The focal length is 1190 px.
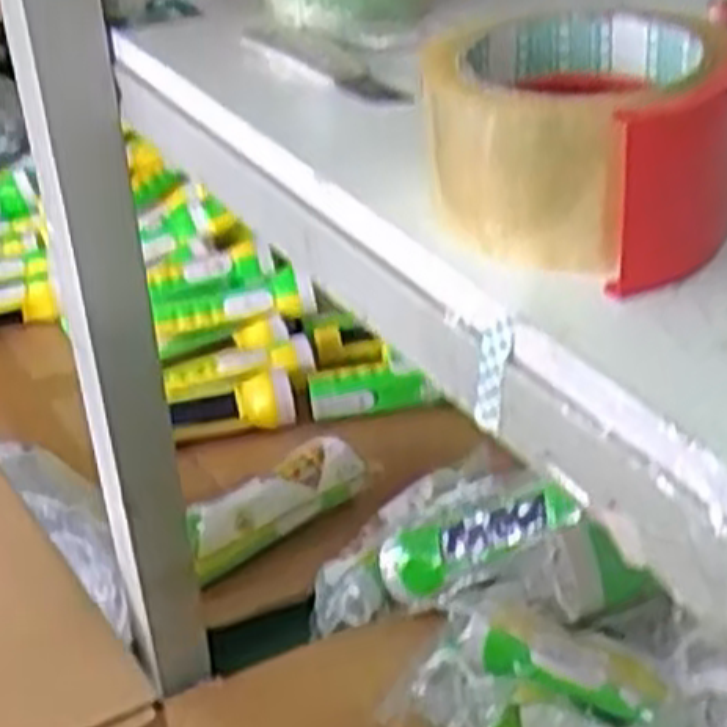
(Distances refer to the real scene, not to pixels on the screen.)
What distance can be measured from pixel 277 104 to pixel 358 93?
0.166 ft

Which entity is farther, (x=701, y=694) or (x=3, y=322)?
(x=3, y=322)

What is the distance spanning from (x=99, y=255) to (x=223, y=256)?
423 millimetres

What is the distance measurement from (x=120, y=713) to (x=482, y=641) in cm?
31.4

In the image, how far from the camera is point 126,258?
801 mm

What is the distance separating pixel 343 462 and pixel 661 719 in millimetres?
482

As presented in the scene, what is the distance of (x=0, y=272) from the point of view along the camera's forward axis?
4.741 feet

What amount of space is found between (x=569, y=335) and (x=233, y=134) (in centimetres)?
25.4

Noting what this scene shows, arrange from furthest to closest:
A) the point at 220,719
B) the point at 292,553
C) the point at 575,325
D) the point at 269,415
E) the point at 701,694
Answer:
the point at 269,415 > the point at 292,553 > the point at 220,719 > the point at 701,694 > the point at 575,325

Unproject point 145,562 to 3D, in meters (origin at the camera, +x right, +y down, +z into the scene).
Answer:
(-0.151, 0.138, 0.822)

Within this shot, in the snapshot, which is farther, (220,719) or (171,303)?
(171,303)

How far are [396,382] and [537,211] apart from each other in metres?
0.746

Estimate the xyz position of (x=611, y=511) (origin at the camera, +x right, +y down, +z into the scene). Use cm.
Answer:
(7.1, 4.2, 33.8)

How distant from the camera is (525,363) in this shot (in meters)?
0.360

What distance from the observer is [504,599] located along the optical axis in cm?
68.2

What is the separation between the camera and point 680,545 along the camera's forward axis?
1.017ft

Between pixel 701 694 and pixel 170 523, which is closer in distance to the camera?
pixel 701 694

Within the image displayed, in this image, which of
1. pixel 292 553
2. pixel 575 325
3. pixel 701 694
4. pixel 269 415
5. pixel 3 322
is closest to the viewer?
pixel 575 325

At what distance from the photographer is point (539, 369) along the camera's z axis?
0.352m

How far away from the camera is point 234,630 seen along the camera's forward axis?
0.925m

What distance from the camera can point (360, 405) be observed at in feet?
3.685

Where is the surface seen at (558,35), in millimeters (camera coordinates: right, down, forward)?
(68, -115, 419)

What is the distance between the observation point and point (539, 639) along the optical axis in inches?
26.25
